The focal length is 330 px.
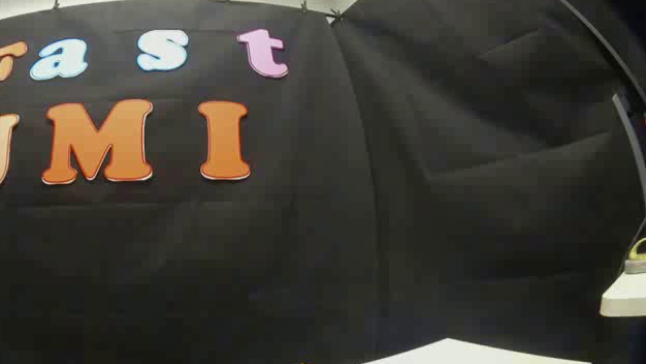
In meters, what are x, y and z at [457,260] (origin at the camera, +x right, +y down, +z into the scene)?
(0.450, 0.256, 0.977)

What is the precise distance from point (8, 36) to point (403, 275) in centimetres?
209.3

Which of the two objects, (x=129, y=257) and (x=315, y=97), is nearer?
(x=129, y=257)

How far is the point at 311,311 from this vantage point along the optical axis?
1120 millimetres

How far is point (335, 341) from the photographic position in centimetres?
113.5

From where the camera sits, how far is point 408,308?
1122 mm

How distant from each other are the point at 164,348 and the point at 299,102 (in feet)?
3.774

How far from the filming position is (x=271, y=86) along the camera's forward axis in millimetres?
1232

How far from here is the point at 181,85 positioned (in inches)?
43.32

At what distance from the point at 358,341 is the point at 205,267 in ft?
2.267

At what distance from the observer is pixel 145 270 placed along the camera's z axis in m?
0.935

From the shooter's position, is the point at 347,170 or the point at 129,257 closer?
the point at 129,257

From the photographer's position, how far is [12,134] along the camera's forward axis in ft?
2.745

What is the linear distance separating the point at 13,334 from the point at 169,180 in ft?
3.113

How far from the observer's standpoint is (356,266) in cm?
121.2

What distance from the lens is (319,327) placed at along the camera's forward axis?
1121 mm

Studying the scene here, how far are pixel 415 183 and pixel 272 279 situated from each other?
62.5 centimetres

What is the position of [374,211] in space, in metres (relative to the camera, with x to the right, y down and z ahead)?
(0.205, 0.121, 1.276)

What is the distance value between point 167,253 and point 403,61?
1.135m

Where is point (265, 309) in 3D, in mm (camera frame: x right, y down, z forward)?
(-180, 503, 1062)
